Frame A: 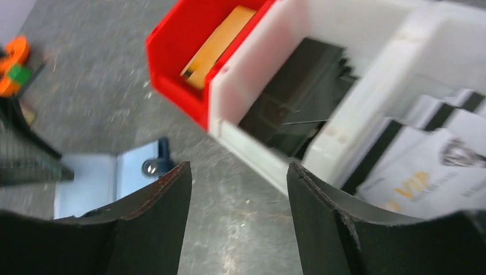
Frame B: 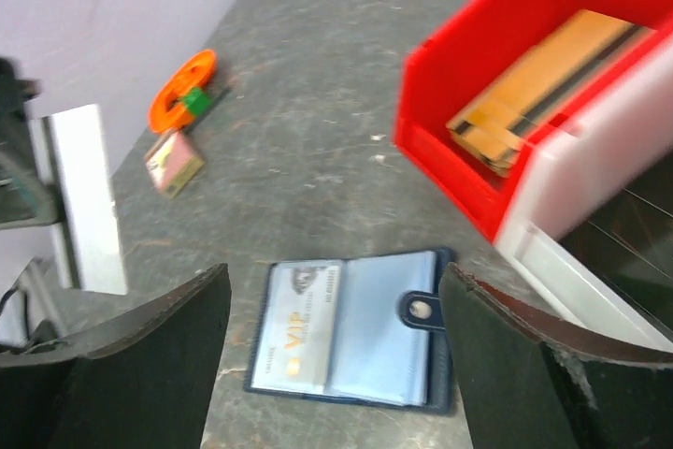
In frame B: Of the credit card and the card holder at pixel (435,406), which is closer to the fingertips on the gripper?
the card holder
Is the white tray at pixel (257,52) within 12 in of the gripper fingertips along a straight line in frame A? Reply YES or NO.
YES
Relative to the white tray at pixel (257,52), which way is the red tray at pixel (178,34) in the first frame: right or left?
left
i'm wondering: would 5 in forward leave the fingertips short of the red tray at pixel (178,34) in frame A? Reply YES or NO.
YES
